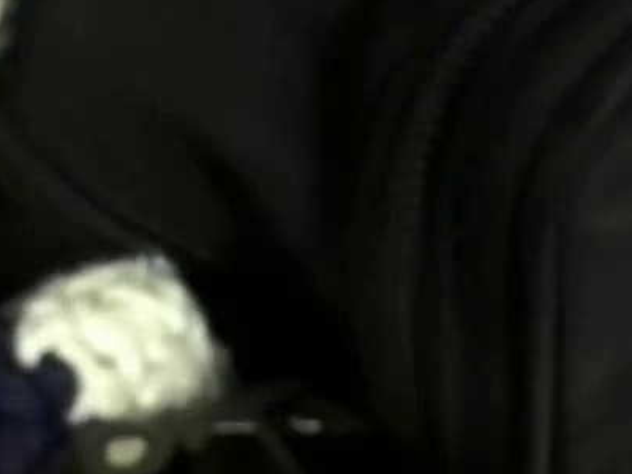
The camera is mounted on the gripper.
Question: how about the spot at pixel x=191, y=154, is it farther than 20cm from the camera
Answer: No.

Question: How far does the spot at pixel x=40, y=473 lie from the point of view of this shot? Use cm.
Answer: 11.4

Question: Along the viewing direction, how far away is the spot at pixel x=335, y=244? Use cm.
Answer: 13.4

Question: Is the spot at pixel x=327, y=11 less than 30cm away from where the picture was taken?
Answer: Yes.

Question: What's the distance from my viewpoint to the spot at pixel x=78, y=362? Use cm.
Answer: 12.0

